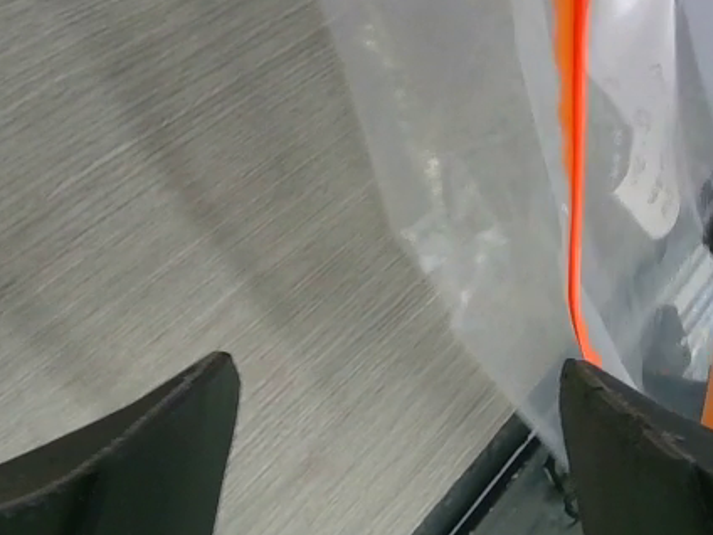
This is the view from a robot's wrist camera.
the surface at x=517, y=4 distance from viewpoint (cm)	43.7
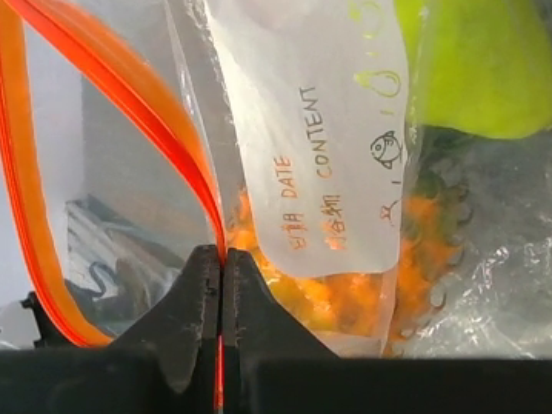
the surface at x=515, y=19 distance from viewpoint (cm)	25.8
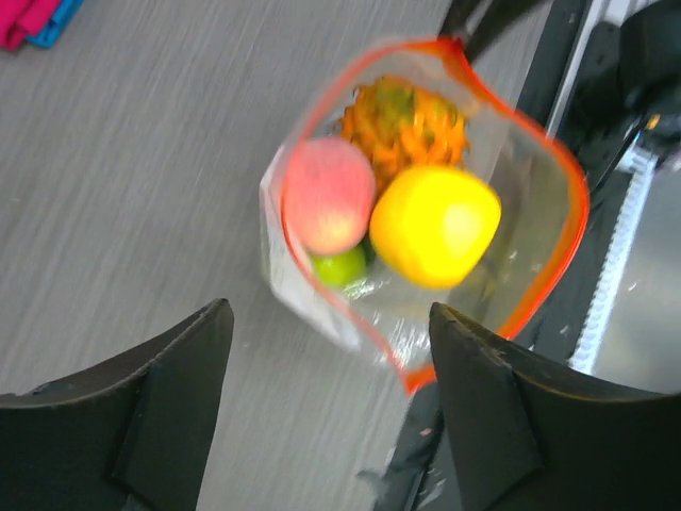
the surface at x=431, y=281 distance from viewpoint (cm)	24.4
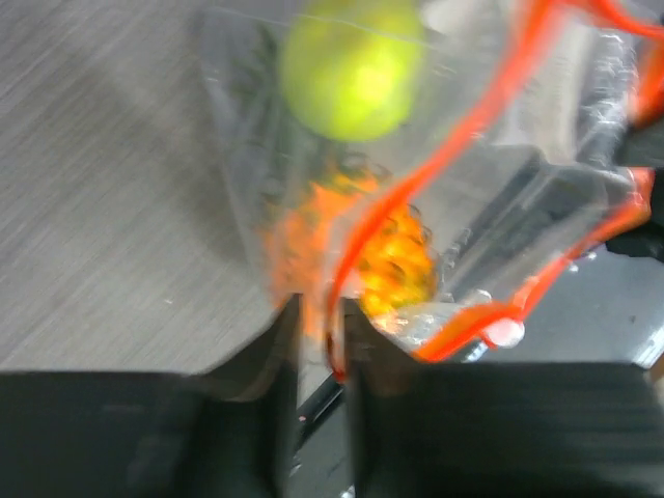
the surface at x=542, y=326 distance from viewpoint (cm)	56.0
